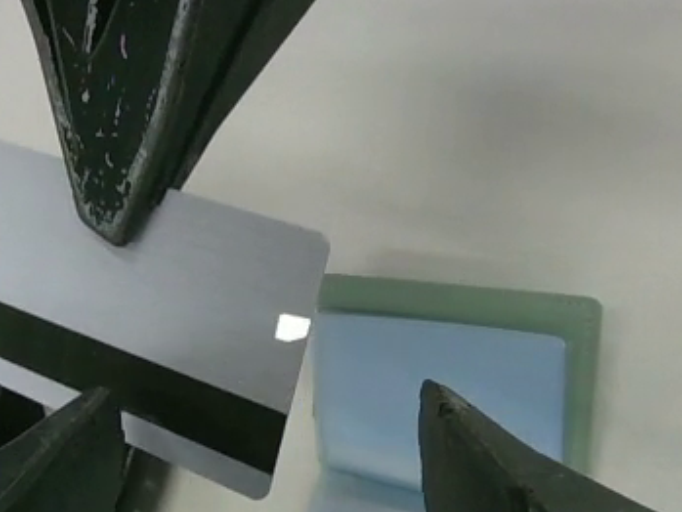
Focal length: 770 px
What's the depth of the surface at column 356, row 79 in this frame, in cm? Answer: Maybe 36.5 centimeters.
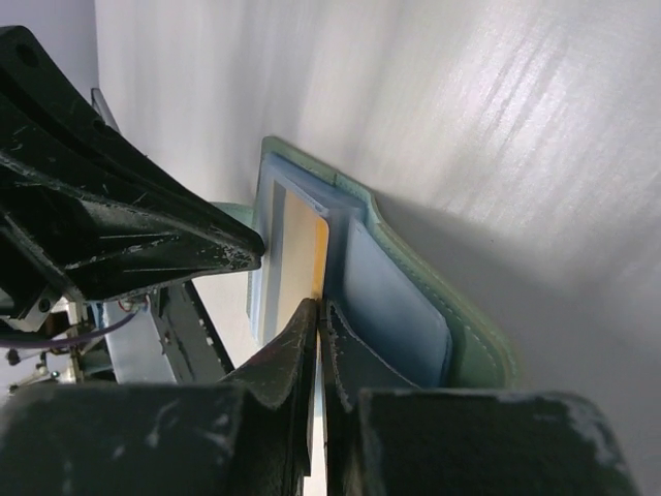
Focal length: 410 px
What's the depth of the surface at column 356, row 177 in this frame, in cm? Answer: Maybe 14.4 centimeters.
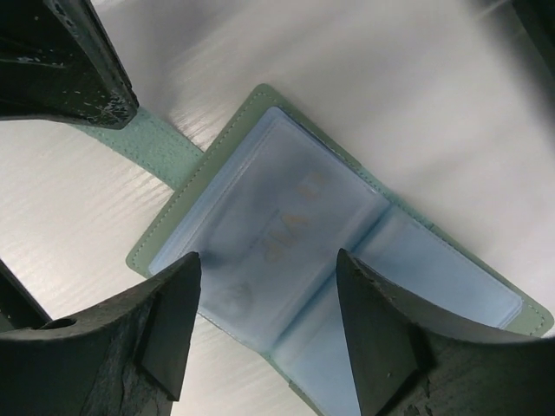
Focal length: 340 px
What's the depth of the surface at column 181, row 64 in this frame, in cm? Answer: Maybe 14.3 centimeters.
